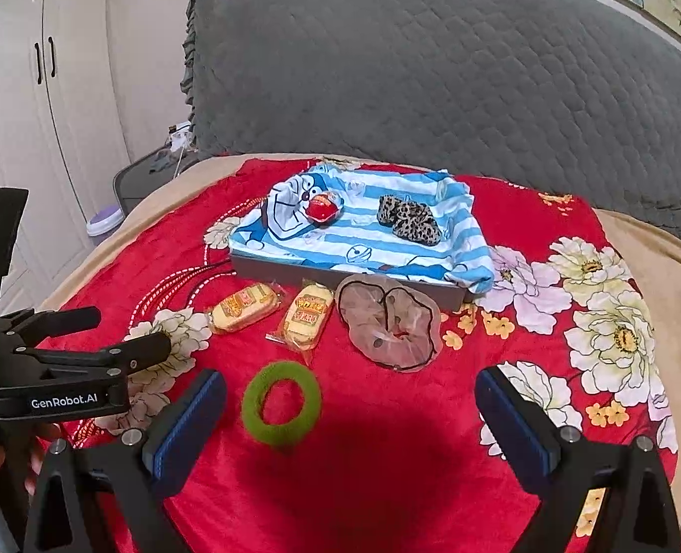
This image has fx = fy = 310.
(1) Would you say pixel (333,123) lies more than 900 mm from where the camera is? (yes/no)
Solution: no
(2) Would you say pixel (178,459) lies more than 160 mm from where the camera is? (yes/no)
Solution: no
(3) Would you say pixel (428,537) lies more than 70 mm from where the camera is? (yes/no)
Solution: yes
(4) Would you say pixel (455,311) lies more than 260 mm from where the camera is? (yes/no)
Solution: yes
(5) Would you say pixel (477,151) lies more than 400 mm from where the camera is? (yes/no)
Solution: yes
(6) Would you say pixel (241,368) lies more than 540 mm from where the camera is? (yes/no)
Solution: no
(7) Please tell me the depth of pixel (251,530) as seen from the camera. Tell me briefly.
Solution: I'd estimate 168 mm.
(8) What's the spatial distance between pixel (178,459) and pixel (455,311)? Tell me briefly.
Solution: Just about 324 mm.
